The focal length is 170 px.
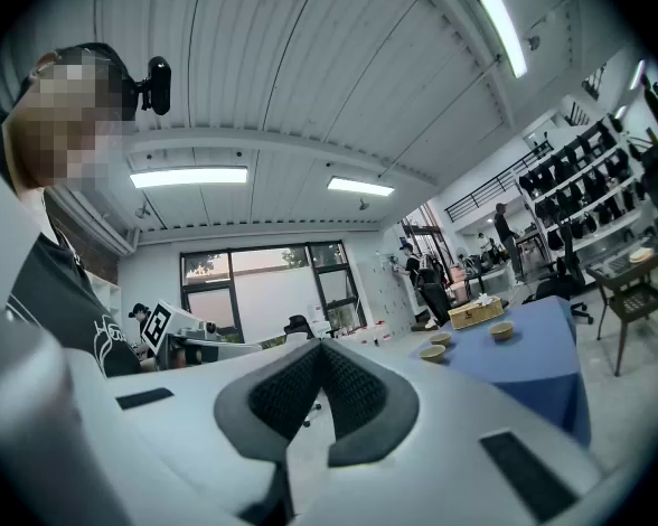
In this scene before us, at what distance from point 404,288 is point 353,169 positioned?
2863 millimetres

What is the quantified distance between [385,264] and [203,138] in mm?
3861

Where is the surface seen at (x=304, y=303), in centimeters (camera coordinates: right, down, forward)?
(-50.0, 85.6, 345.2)

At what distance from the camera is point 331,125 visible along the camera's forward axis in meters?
1.60

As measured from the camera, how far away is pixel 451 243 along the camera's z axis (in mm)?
5998

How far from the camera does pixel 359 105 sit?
139.9cm

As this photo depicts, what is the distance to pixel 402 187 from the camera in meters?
3.17

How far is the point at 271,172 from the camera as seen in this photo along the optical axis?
2042 millimetres

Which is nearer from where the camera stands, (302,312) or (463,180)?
(302,312)

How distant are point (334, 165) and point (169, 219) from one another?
2798 millimetres

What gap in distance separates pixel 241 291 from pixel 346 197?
2.73 meters

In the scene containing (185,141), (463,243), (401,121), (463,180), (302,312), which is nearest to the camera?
(185,141)

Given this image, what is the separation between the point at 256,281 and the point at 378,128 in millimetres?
3274

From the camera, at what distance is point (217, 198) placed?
213.5 cm

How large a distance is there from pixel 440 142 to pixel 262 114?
2.63 metres

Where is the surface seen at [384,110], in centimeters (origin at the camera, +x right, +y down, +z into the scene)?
(65.1, -175.4, 148.7)

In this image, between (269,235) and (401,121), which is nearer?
(401,121)

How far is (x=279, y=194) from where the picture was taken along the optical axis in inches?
98.78

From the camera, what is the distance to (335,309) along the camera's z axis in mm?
3699

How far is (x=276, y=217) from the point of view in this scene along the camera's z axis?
3.16m

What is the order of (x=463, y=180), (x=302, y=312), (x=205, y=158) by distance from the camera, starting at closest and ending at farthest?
1. (x=205, y=158)
2. (x=302, y=312)
3. (x=463, y=180)

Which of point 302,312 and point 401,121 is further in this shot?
point 302,312

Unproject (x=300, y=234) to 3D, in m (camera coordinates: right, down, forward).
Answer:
(-0.652, -0.655, 3.791)
